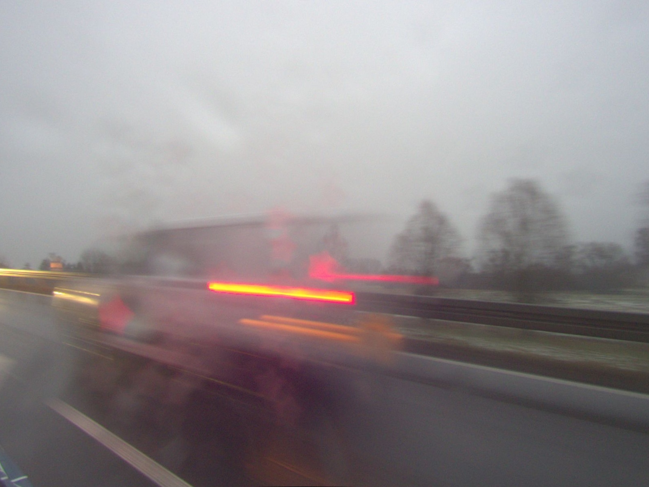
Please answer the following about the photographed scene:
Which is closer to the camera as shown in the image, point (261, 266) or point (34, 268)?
point (261, 266)

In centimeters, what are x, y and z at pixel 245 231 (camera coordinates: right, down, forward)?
(-71, -10, 363)

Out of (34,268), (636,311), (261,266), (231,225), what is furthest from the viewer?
(34,268)

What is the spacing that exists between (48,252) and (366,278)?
14881 millimetres

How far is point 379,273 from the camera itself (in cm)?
276

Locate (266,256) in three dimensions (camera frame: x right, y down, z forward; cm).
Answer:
(-48, 10, 327)

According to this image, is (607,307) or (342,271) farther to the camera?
(607,307)

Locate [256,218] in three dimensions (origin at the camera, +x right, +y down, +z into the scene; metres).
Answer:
(-0.59, -0.21, 3.51)

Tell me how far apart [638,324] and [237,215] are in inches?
170

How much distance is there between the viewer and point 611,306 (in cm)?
451

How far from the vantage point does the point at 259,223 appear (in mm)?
3524

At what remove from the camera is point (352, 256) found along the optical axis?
2811 mm

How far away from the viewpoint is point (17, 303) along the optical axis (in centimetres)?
1135

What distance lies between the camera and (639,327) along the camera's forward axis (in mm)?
4434

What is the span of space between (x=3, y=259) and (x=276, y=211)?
172 ft

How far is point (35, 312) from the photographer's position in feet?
31.7

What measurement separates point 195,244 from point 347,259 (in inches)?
75.8

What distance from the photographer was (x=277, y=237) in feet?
10.8

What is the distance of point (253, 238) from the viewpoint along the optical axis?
3.53 meters

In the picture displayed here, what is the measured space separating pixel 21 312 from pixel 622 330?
11.8 m

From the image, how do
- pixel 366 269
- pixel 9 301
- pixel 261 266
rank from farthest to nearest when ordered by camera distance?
pixel 9 301 > pixel 261 266 > pixel 366 269

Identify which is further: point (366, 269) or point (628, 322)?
point (628, 322)

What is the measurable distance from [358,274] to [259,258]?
3.32ft
